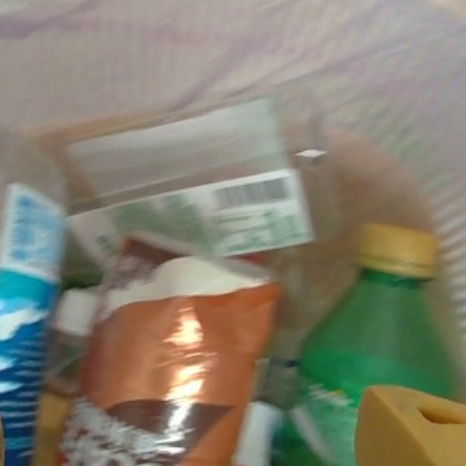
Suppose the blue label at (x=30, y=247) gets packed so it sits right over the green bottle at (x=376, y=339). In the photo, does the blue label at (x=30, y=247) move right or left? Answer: right
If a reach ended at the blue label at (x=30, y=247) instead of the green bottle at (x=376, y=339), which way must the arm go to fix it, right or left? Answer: right
